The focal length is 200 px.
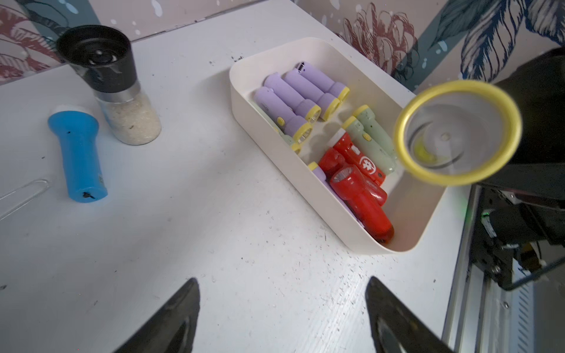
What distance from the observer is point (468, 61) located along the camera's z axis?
50.7cm

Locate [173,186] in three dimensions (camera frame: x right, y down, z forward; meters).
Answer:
(-0.155, 0.019, 0.285)

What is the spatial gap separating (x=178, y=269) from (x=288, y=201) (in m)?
0.171

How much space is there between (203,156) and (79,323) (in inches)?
8.70

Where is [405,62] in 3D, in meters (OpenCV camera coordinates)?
(0.373, -0.309, 0.594)

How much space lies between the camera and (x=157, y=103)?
34.1 centimetres

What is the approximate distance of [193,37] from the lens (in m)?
0.440

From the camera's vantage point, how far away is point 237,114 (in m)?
0.342

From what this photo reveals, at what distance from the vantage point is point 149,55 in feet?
1.262

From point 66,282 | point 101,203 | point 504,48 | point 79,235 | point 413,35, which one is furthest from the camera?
point 413,35

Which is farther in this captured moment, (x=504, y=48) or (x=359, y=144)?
(x=504, y=48)

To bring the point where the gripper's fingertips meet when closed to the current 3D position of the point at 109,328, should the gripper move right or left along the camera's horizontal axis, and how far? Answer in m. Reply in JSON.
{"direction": "left", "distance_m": 0.179}

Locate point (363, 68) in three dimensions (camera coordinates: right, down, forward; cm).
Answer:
(23.0, -27.1, 55.3)

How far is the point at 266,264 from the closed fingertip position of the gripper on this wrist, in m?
0.187

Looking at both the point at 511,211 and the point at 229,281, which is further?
the point at 511,211

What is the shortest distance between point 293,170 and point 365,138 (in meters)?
0.164

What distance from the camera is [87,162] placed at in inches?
9.51

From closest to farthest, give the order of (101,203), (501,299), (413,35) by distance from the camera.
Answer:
(101,203), (501,299), (413,35)

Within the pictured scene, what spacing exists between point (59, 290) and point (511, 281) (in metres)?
0.649

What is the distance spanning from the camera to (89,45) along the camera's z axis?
20.9 centimetres

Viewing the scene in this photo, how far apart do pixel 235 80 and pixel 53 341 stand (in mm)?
362

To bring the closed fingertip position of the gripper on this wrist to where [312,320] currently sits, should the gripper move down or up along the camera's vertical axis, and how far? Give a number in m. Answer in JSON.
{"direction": "down", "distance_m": 0.127}

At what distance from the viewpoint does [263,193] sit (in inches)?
12.39

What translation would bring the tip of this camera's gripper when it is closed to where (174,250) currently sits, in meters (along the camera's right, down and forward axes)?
(-0.135, 0.042, 0.155)

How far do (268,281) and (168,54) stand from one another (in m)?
0.436

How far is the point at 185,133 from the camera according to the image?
32.8 cm

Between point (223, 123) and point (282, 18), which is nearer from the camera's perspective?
point (223, 123)
